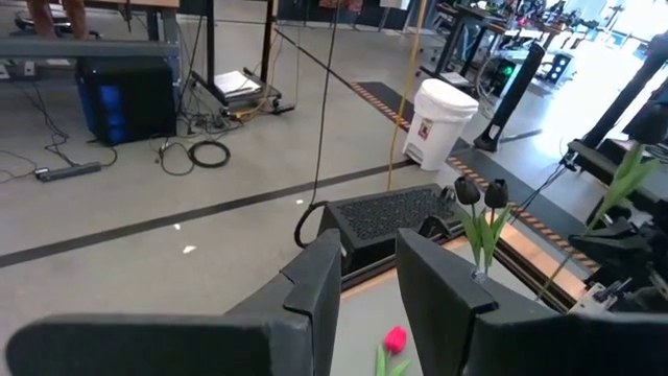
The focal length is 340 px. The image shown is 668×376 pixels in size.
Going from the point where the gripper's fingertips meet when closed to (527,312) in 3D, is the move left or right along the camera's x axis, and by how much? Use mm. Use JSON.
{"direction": "right", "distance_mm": 23}

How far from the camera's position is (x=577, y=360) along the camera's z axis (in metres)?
0.04

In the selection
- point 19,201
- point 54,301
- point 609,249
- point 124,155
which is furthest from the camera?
point 124,155

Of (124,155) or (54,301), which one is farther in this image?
(124,155)

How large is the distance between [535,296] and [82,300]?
1609mm

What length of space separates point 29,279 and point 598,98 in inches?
238.37

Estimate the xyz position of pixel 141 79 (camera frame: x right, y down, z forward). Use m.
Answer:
(-1.164, -0.664, 1.994)

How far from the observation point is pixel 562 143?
12.477 ft

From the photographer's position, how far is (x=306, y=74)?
366.5 centimetres

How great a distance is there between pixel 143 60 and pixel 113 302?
4.723 feet

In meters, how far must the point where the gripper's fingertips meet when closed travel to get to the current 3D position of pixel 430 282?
0.04

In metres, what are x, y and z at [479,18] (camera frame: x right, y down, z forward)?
(1.549, -1.878, 3.634)

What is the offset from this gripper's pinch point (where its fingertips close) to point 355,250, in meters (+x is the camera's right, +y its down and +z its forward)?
(0.054, 0.183, 1.056)

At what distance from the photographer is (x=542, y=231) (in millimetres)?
2430

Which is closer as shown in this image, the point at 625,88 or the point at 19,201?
the point at 625,88

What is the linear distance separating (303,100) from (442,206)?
2.11m

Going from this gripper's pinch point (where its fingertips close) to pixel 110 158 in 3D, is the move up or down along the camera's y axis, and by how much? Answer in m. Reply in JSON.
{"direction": "up", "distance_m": 0.220}

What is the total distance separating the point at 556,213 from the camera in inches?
104.97

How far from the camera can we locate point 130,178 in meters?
1.94

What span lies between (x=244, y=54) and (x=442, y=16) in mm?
2898

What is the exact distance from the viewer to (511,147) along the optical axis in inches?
136.06

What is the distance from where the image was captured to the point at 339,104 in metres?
3.31

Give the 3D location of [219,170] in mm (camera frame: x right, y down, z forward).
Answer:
(-752, -132, 2166)

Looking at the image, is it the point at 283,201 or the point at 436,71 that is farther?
the point at 436,71

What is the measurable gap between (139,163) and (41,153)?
0.52 m

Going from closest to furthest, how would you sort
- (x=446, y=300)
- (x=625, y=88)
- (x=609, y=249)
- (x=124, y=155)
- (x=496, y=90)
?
(x=446, y=300), (x=609, y=249), (x=625, y=88), (x=124, y=155), (x=496, y=90)

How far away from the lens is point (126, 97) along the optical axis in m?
2.00
